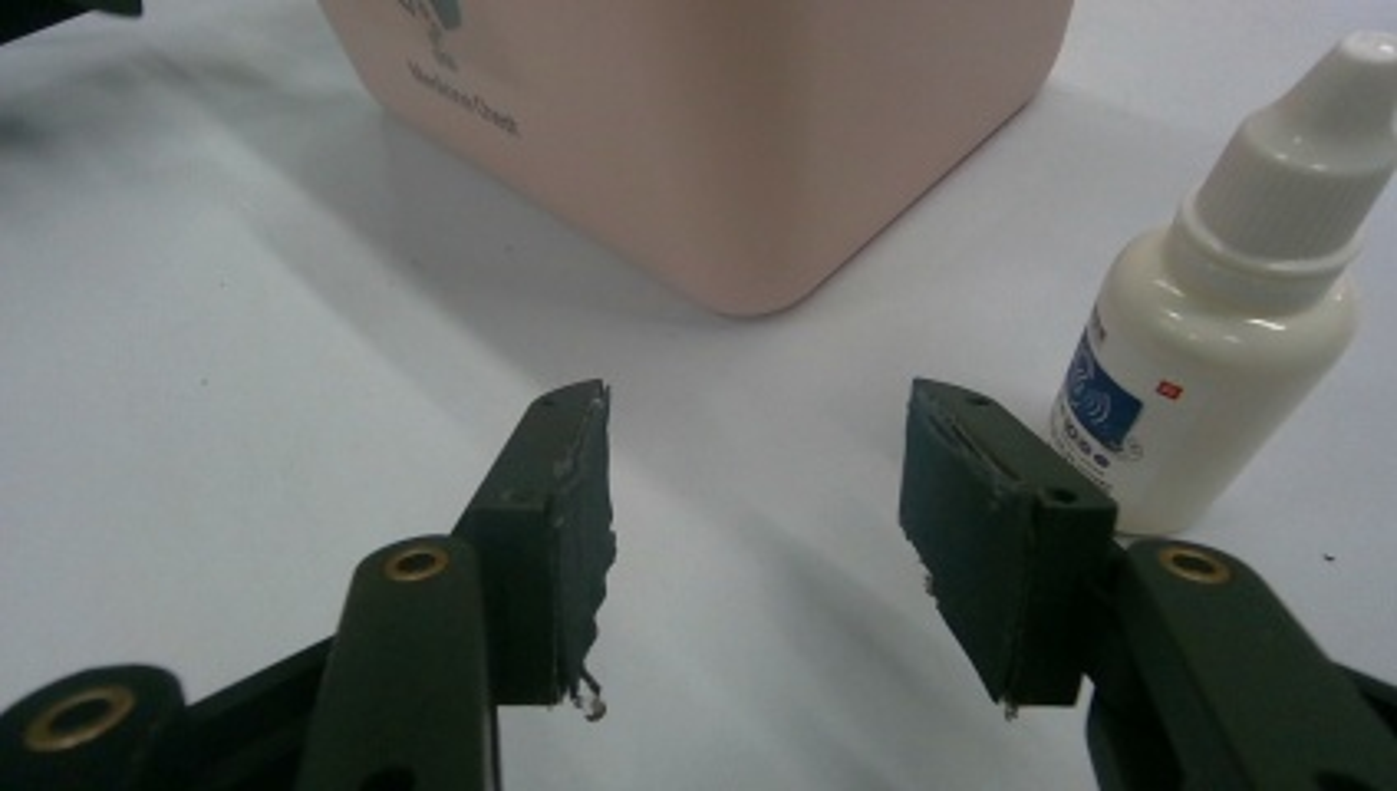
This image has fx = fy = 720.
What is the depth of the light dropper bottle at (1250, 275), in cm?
9.4
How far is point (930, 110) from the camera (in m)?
0.171
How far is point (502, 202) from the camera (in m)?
0.226
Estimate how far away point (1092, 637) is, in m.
0.071
